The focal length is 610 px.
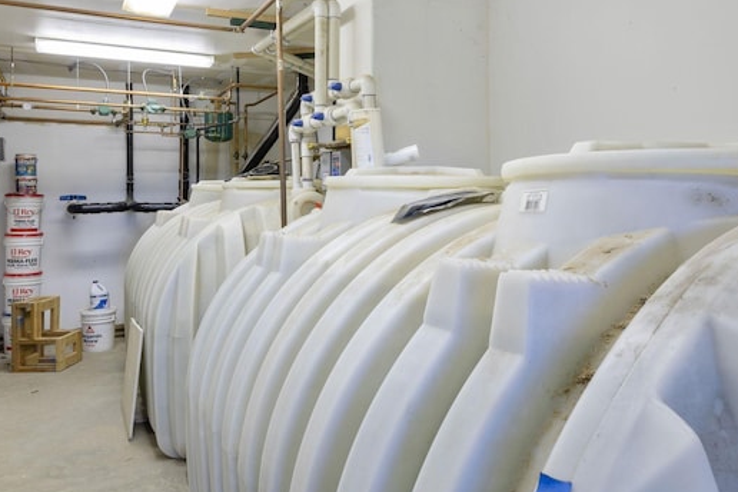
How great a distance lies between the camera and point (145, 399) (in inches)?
145

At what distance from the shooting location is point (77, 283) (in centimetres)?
671

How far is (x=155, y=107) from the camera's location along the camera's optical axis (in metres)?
5.97

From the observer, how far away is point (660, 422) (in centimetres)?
65

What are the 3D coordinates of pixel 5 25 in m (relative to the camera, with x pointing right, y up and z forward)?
(-2.74, 1.67, 4.66)

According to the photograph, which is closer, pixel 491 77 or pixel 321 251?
pixel 321 251

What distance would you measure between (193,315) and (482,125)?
2069 mm

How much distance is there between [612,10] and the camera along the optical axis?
9.45ft

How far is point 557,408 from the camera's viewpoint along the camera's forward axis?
867 mm

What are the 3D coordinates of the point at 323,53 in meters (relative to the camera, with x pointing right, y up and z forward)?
(-0.28, 1.20, 3.79)

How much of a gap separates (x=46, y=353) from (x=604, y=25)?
5294 millimetres

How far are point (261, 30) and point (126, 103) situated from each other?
7.68 ft

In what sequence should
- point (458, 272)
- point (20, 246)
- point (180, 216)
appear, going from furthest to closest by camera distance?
point (20, 246)
point (180, 216)
point (458, 272)

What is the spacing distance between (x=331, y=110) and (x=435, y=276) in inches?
111

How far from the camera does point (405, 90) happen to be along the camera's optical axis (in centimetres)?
362

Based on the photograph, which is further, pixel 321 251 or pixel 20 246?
pixel 20 246

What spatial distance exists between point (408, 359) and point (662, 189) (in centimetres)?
52

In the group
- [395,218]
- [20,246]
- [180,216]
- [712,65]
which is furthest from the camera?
[20,246]

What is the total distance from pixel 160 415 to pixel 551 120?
8.53 feet

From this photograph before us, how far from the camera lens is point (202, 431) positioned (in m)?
2.01

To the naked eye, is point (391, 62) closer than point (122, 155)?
Yes

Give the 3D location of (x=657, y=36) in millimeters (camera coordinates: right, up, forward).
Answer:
(1304, 948, 2686)

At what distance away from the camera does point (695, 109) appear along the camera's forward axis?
2548 millimetres
